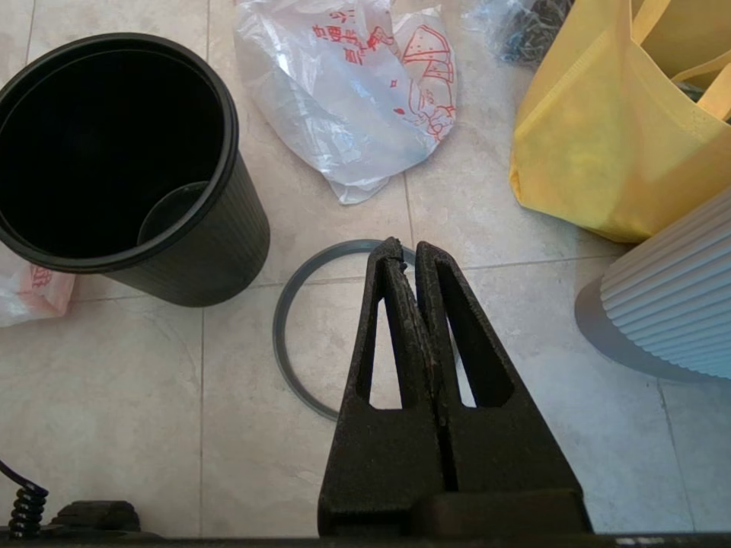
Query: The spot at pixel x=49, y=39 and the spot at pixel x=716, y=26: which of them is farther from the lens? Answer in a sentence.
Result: The spot at pixel x=49, y=39 is further away.
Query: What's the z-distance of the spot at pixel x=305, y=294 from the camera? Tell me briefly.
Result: 66.2 cm.
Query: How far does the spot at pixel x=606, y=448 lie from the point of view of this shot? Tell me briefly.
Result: Estimated at 60.9 cm.
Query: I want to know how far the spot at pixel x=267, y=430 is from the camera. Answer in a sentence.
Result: That's 62.0 cm.
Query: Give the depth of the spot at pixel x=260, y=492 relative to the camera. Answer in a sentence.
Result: It's 60.1 cm away.
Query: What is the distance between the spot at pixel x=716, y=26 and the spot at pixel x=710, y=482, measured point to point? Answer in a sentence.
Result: The distance is about 53.8 cm.
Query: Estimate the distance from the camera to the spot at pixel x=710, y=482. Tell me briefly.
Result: Depth: 60.0 cm.
